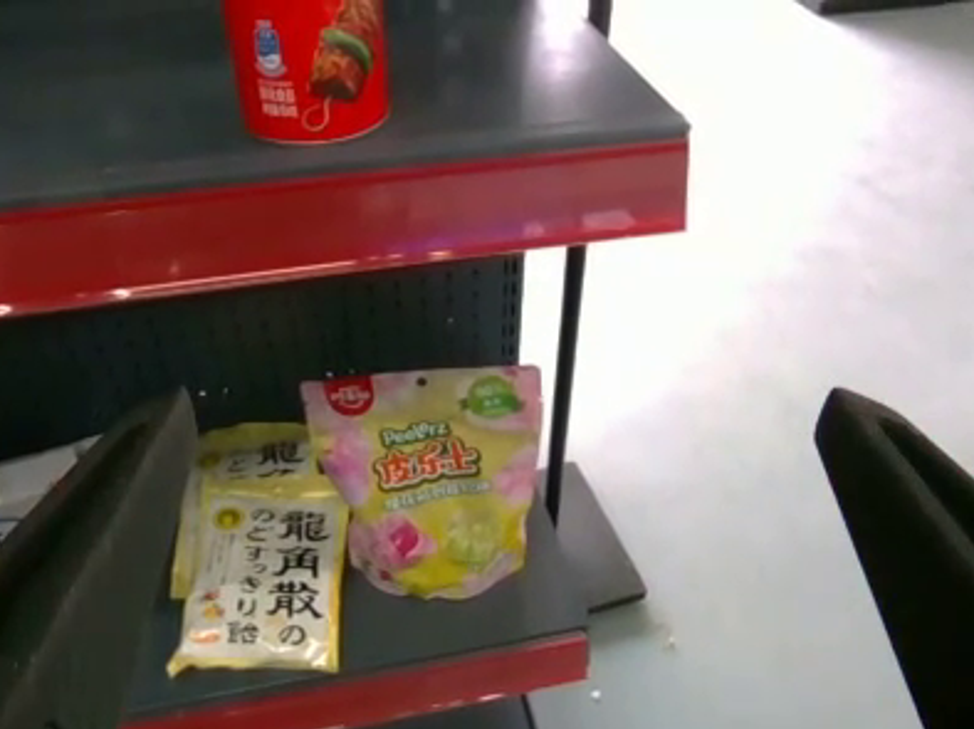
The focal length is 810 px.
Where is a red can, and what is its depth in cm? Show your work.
Position in the image: (307, 45)
Edge pixels: (236, 71), (386, 71)
Span in pixels = 386 − 236 = 150 px
True span ≈ 6.2 cm
Depth = focal length × true span ÷ span in pixels = 810 × 6.2 ÷ 150 = 33.5 cm
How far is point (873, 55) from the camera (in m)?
2.953
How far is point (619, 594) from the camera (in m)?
1.333
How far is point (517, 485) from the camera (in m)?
0.636
